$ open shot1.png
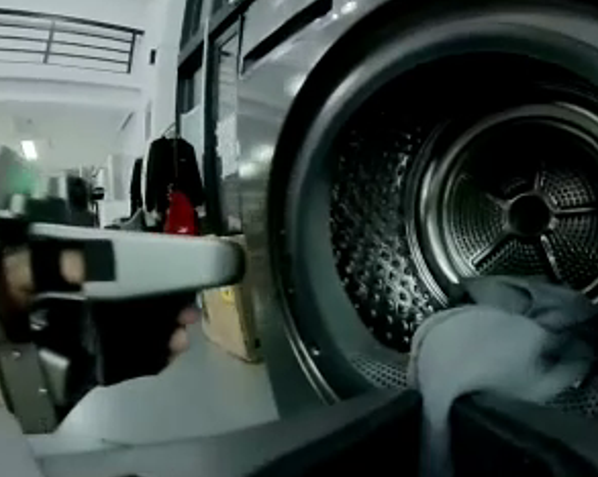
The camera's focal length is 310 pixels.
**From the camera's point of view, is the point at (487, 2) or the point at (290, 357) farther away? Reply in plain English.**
Looking at the point at (290, 357) and the point at (487, 2), the one further back is the point at (290, 357).

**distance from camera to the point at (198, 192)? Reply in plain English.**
The estimated depth of the point at (198, 192) from the camera is 325.0cm.

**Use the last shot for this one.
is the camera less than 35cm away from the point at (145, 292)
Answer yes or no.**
Yes

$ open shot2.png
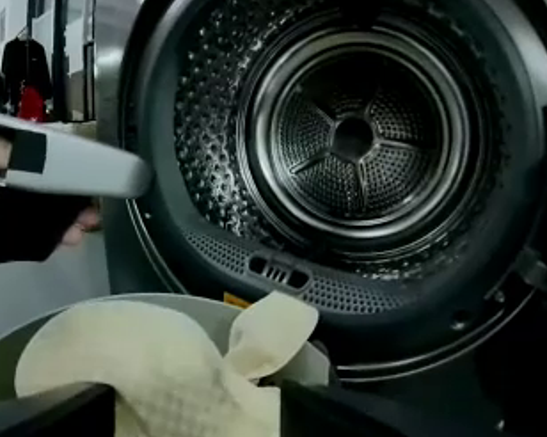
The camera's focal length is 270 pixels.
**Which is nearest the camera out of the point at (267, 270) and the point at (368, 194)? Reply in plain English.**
Between the point at (267, 270) and the point at (368, 194), the one that comes first in depth is the point at (267, 270).

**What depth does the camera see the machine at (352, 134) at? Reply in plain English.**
The machine at (352, 134) sits 66.3cm from the camera.

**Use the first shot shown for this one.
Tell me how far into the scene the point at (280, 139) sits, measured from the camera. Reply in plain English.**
As far as I can tell, the point at (280, 139) is 35.5cm from the camera.

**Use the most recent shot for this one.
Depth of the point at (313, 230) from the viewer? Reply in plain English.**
The point at (313, 230) appears at a camera distance of 73.2cm.

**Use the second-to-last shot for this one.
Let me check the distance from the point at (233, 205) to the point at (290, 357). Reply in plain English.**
The point at (233, 205) and the point at (290, 357) sit about 270.1cm from each other.

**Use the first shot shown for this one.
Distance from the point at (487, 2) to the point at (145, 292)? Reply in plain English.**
Going straight from the point at (145, 292) to the point at (487, 2) covers 28.9cm.

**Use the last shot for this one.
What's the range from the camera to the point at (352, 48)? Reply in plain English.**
Measured from the camera, the point at (352, 48) is 60.0cm away.

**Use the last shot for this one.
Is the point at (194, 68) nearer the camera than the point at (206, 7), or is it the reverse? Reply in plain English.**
Of the point at (194, 68) and the point at (206, 7), nearest the camera position is the point at (206, 7).

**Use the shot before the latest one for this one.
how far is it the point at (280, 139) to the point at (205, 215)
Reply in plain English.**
The vector from the point at (280, 139) to the point at (205, 215) has a length of 311.1cm.

